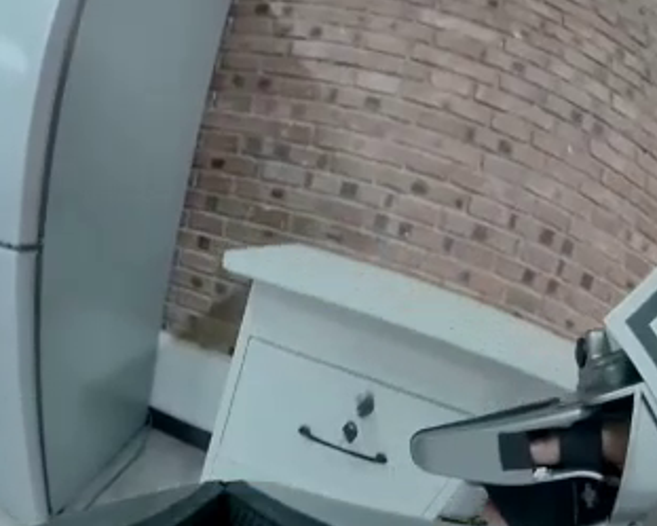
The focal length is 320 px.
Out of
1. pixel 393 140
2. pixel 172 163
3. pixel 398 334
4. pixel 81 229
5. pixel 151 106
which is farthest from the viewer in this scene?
pixel 393 140

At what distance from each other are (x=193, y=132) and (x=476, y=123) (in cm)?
72.3

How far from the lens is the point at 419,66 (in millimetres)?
844

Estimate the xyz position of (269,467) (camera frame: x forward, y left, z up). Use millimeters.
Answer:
(374, 65, -275)

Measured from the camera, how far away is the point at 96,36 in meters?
0.356

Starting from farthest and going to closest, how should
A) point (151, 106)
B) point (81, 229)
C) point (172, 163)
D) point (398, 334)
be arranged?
point (172, 163) → point (151, 106) → point (81, 229) → point (398, 334)

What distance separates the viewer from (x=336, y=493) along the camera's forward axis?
1.234ft

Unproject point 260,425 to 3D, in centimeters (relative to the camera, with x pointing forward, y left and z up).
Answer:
(36.9, 7.7, -20.7)

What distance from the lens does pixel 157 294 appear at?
30.73 inches

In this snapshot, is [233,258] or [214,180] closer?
[233,258]

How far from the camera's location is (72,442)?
473 mm

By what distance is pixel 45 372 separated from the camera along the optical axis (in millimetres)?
375

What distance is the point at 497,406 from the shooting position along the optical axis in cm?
35.3

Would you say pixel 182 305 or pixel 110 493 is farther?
pixel 182 305

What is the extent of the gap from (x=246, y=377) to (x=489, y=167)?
820 mm

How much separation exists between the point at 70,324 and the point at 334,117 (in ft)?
2.612

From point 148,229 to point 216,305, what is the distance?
331 mm

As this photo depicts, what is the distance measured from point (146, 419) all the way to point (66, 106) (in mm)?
981

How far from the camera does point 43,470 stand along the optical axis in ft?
1.224

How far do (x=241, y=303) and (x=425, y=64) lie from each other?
823mm

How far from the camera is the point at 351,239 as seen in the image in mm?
885

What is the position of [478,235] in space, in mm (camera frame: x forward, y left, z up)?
(881, -395, 78)

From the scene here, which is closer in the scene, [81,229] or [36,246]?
[36,246]
